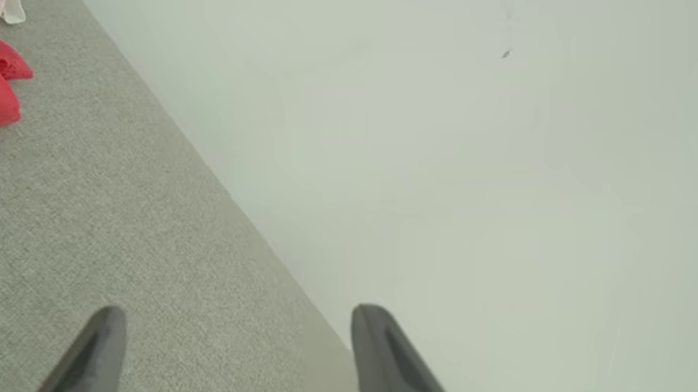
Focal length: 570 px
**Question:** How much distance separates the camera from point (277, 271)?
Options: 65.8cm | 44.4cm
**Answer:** 44.4cm

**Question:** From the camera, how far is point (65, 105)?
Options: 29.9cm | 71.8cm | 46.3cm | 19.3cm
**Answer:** 29.9cm

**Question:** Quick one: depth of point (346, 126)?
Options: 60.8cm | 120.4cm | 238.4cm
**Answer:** 60.8cm

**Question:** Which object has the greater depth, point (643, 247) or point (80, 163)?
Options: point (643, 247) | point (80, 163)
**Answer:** point (643, 247)

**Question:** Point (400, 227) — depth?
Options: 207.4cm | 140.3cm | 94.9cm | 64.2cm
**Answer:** 64.2cm

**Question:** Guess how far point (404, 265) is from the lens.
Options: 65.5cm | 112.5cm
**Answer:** 65.5cm

